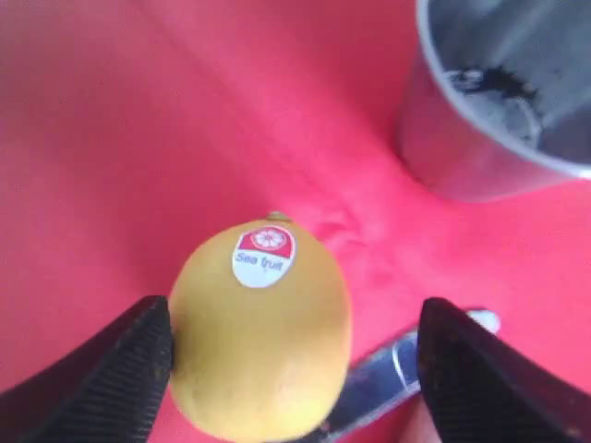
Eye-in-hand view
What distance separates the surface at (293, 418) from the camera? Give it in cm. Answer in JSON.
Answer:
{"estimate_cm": 11.4}
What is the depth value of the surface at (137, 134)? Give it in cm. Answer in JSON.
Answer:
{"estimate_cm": 18.8}
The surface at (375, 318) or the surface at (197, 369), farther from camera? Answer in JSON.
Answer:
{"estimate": "surface at (375, 318)"}
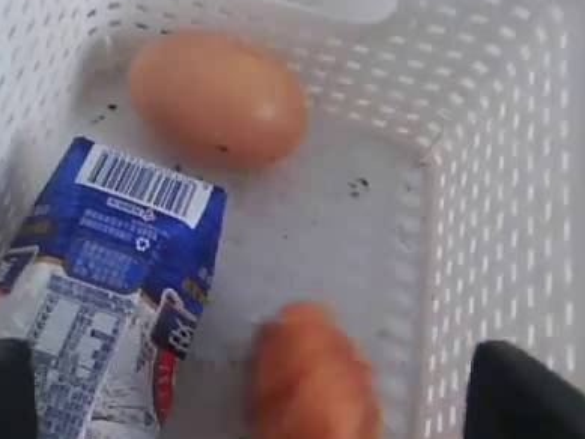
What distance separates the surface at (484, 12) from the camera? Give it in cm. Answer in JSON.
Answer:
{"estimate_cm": 21.5}
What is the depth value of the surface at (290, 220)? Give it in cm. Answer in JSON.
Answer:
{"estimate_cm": 24.3}
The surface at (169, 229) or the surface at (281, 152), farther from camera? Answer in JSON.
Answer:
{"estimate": "surface at (281, 152)"}
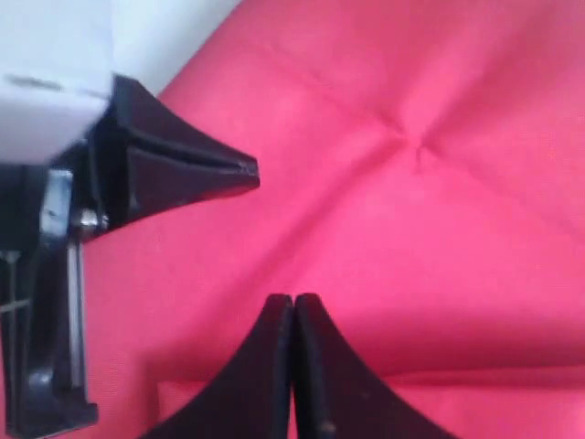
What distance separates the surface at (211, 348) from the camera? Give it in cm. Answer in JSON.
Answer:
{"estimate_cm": 21.0}
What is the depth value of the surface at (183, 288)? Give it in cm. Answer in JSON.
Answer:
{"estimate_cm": 21.7}
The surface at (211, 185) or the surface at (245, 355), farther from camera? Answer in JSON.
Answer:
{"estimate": "surface at (211, 185)"}
